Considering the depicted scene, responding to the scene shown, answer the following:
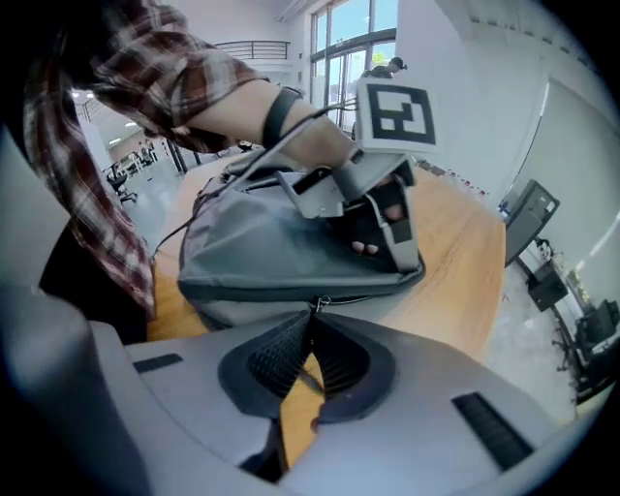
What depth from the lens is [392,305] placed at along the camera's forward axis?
0.175m

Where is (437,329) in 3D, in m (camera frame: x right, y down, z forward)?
(0.168, 0.119, 0.145)

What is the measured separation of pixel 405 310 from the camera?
0.556 feet

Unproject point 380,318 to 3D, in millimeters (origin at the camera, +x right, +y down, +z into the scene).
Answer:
(85, 98, 166)

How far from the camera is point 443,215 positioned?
312 mm

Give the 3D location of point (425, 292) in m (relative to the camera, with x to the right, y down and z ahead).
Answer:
(0.170, 0.076, 0.184)

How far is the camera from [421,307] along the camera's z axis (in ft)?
0.554

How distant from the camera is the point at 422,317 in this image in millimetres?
160

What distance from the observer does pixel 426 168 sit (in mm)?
1972

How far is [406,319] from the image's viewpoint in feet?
0.529

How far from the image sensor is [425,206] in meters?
0.334

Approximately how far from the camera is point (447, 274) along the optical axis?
0.199m
